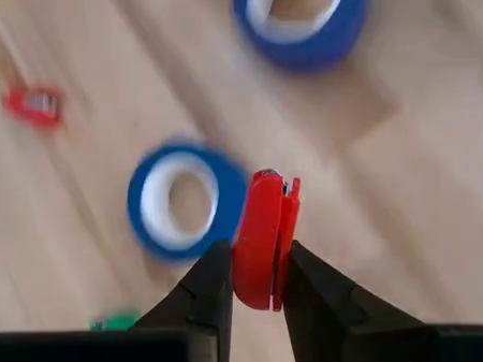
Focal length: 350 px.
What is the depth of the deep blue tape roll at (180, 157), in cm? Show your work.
Physical size ≈ 5.9 cm
Edges: (167, 259), (201, 145)
Size in pixels = √((201 - 167)² + (259 - 145)²) = 119 px
Distance from the camera = focal length · physical size / size in pixels = 350 · 5.9 / 119 = 17.4 cm
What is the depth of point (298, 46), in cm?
15.2
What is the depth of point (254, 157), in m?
0.184
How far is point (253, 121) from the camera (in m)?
0.185
